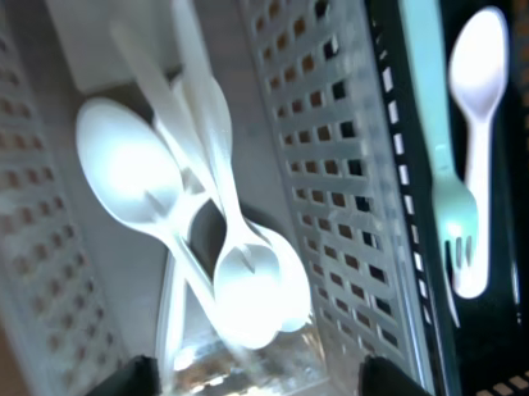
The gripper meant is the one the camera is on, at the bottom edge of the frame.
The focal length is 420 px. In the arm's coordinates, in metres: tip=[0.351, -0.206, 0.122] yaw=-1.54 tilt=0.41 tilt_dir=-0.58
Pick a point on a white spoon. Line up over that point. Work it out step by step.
White spoon: at (479, 50)
Spot straight below the gripper: (195, 272)
Error right in the image ≈ 0.151 m
Error up in the image ≈ 0.114 m
Image right, in the arm's axes = (cos(yaw), sin(yaw)) = (cos(-1.54), sin(-1.54)) = (0.031, -1.000)
Image up, in the arm's axes = (-sin(yaw), cos(yaw)) = (1.000, 0.031)
Move = error right * image right + error up * image up = 0.151 * (0.031, -1.000) + 0.114 * (1.000, 0.031) = (0.119, -0.147) m
Target = tip + move = (0.351, -0.206) + (0.119, -0.147) = (0.470, -0.353) m
Length of the move = sqrt(0.119^2 + (-0.147)^2) = 0.189 m
Lined up to begin with (within 0.02 m)? 0.189 >= 0.02, so no
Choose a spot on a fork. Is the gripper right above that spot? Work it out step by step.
Fork: at (454, 203)
Spot straight below the gripper: (195, 272)
Error right in the image ≈ 0.141 m
Error up in the image ≈ 0.034 m
Image right, in the arm's axes = (cos(yaw), sin(yaw)) = (cos(-1.54), sin(-1.54)) = (0.031, -1.000)
Image up, in the arm's axes = (-sin(yaw), cos(yaw)) = (1.000, 0.031)
Move = error right * image right + error up * image up = 0.141 * (0.031, -1.000) + 0.034 * (1.000, 0.031) = (0.038, -0.140) m
Target = tip + move = (0.351, -0.206) + (0.038, -0.140) = (0.389, -0.346) m
Length of the move = sqrt(0.038^2 + (-0.140)^2) = 0.145 m
Lined up (within 0.02 m)? 0.145 >= 0.02, so no
